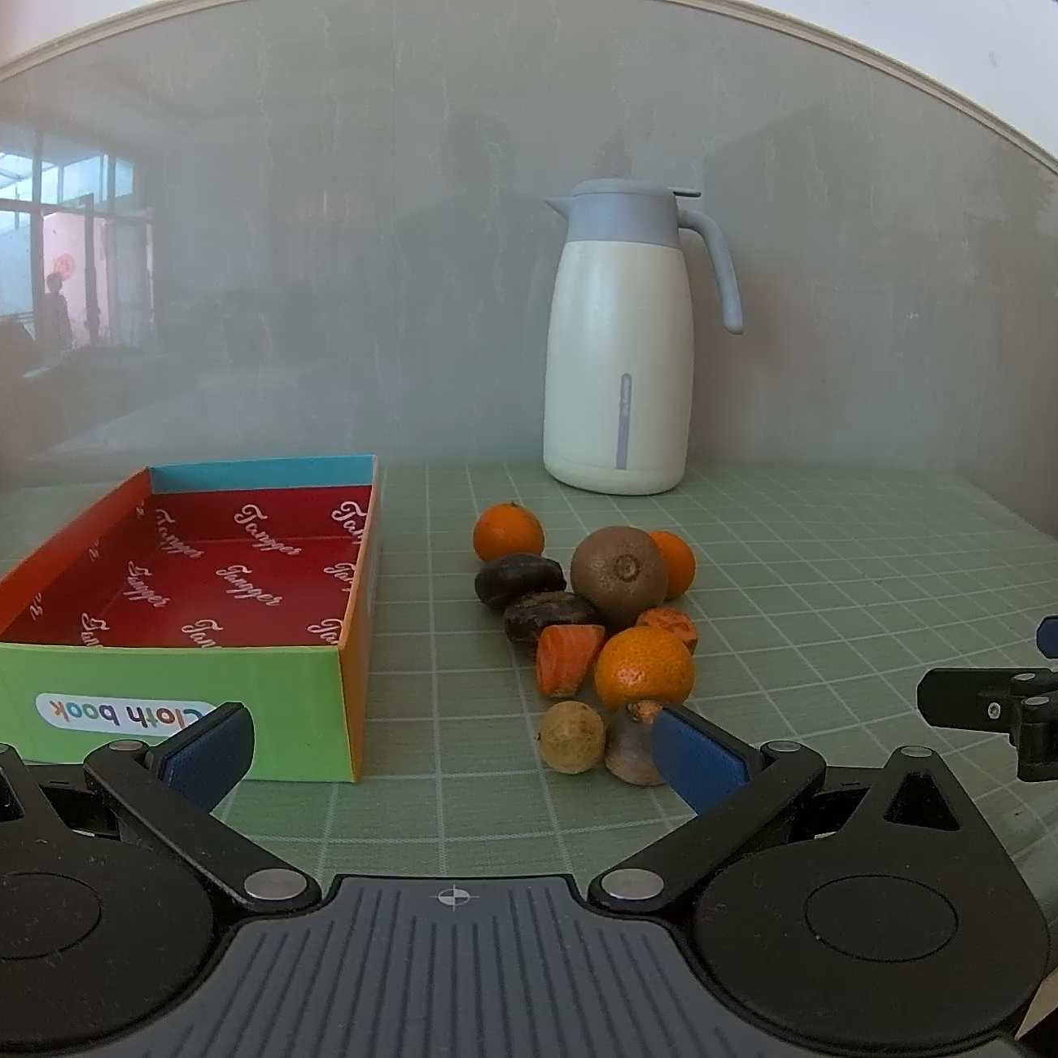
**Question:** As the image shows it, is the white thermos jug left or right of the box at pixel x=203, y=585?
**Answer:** Right

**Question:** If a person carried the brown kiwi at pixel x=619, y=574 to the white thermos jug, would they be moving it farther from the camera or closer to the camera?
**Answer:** Farther

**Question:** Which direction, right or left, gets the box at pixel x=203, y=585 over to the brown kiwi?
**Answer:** Right

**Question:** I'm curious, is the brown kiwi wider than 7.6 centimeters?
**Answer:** No

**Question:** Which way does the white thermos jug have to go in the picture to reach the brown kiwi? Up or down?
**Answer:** Down

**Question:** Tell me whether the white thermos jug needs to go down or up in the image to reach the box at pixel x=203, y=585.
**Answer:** Down

